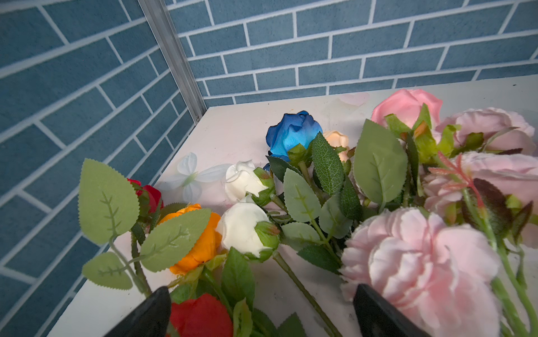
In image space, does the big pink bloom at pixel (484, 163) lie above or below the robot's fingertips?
The big pink bloom at pixel (484, 163) appears above the robot's fingertips in the picture.
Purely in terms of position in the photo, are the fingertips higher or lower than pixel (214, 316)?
The fingertips are higher in the photo.
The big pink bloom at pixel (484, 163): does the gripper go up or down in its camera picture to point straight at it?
Up from the camera's view.
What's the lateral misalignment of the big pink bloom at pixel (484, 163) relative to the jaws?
15.0 cm right.
